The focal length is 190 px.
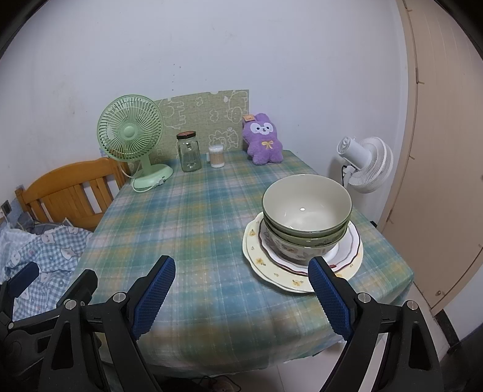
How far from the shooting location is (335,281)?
8.2 cm

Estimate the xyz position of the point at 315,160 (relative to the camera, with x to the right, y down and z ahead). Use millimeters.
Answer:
(379, -187, 912)

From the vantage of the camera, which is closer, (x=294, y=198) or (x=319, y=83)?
(x=294, y=198)

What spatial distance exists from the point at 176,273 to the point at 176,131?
0.607 meters

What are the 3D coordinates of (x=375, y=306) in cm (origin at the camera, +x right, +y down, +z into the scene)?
(6.1, 4.9, 5.8)

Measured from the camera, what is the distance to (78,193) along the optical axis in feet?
2.294

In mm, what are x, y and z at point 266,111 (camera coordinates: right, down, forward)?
(109, -364, 749)

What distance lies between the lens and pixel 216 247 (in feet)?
1.168

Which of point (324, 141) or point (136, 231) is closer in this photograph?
point (136, 231)

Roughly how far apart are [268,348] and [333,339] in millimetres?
144

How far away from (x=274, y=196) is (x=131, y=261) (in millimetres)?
305

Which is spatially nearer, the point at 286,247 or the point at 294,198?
the point at 286,247

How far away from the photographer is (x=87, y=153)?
652mm

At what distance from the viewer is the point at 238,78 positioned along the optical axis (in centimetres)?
65.9

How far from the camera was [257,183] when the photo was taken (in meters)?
0.575

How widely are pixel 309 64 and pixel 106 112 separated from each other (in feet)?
2.658

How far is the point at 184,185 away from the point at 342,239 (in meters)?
0.479

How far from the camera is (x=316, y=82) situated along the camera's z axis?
0.703 metres

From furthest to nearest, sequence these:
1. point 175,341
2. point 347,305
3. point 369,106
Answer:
point 369,106
point 175,341
point 347,305

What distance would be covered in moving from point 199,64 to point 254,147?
410 millimetres

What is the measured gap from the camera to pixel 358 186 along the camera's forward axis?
755 mm

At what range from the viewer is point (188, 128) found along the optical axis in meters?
0.727

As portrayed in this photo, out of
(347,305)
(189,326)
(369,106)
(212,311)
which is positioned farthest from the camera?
(369,106)
